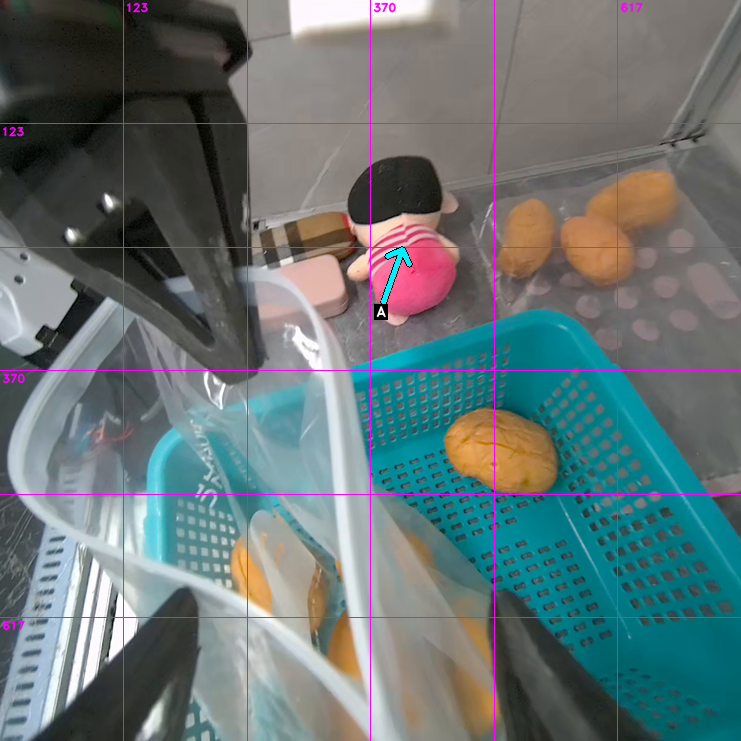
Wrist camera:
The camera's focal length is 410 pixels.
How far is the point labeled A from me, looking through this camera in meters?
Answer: From the lens, the point labeled A is about 0.441 m away.
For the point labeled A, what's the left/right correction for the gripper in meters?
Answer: Lining my fingers up with the point labeled A takes a sideways move of 0.053 m right.
